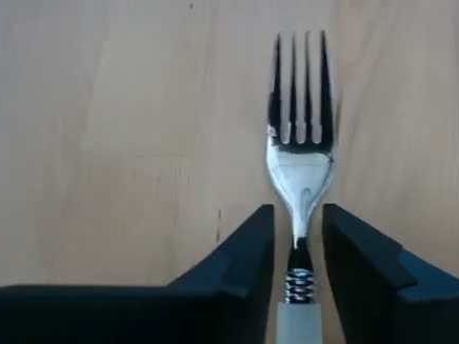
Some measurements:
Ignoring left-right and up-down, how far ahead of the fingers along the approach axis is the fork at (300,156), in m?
0.012 metres.
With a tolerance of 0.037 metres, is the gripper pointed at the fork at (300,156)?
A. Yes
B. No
A. Yes
